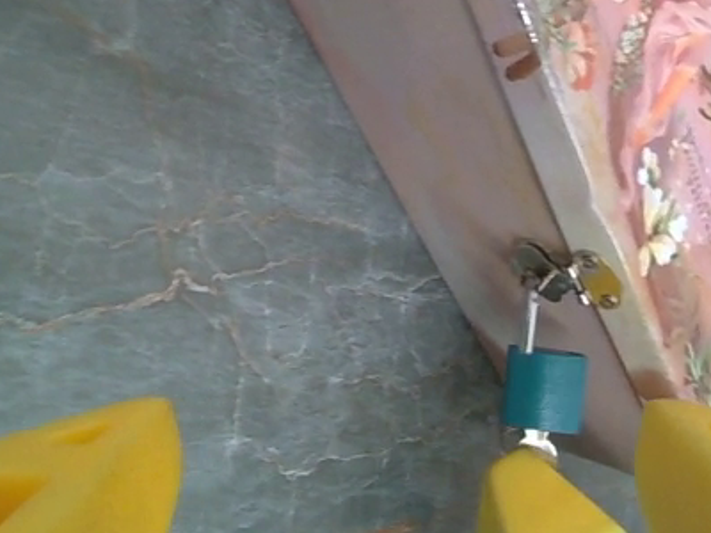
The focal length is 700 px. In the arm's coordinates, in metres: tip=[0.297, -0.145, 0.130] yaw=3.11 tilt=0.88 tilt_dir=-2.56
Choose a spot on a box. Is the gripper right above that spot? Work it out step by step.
Box: at (555, 18)
Going straight down, the gripper lands at: (86, 317)
Error right in the picture ≈ 0.083 m
Error up in the picture ≈ 0.074 m
Picture right, in the arm's axes = (cos(yaw), sin(yaw)) = (cos(3.11), sin(3.11)) = (-1.000, 0.032)
Picture up, in the arm's axes = (-sin(yaw), cos(yaw)) = (-0.032, -1.000)
Move = error right · picture right + error up · picture up = 0.083 · (-1.000, 0.032) + 0.074 · (-0.032, -1.000) = (-0.085, -0.071) m
Target = tip + move = (0.297, -0.145) + (-0.085, -0.071) = (0.212, -0.216) m
Length of the move = √((-0.085)² + (-0.071)²) = 0.111 m
Lined up (within 0.02 m)? 0.111 ≥ 0.02, so no
